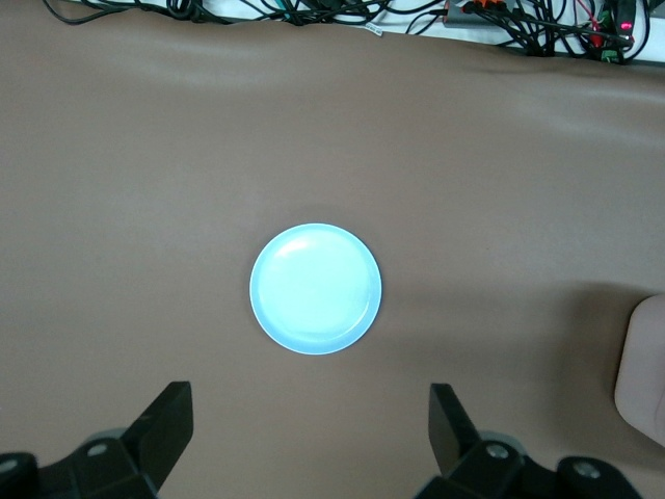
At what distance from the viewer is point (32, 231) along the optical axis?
1.909 feet

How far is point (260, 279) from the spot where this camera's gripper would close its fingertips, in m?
0.421

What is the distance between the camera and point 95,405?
0.581 metres

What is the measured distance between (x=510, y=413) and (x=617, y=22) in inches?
23.00

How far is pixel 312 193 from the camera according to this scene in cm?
58.7

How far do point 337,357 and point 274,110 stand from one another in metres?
0.370

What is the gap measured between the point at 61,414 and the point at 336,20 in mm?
703

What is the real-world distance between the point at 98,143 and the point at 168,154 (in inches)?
4.13

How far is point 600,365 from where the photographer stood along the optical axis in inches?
23.23

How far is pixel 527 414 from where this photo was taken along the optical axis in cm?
58.8

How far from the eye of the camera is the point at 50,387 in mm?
580

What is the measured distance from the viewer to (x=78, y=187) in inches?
22.95

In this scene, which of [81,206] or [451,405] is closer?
[451,405]

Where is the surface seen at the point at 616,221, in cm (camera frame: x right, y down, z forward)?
(41.7, -4.7, 59.2)

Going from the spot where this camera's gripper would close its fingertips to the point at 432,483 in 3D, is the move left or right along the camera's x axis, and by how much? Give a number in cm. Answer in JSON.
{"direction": "right", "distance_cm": 3.1}

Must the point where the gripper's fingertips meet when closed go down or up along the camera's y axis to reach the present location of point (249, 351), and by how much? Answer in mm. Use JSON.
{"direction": "down", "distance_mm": 80}

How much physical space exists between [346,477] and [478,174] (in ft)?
1.588

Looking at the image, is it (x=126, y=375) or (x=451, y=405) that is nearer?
(x=451, y=405)

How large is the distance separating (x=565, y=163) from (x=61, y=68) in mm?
754

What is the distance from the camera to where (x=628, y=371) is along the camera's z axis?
559 mm

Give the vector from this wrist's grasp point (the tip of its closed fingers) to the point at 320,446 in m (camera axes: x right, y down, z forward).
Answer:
(-0.012, 0.218, 0.420)

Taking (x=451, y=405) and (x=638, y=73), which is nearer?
(x=451, y=405)

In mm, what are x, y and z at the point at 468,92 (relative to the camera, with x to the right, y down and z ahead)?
(195, -239, 591)

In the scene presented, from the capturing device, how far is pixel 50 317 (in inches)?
22.88

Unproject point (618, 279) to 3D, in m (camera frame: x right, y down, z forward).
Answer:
(0.419, 0.037, 0.591)
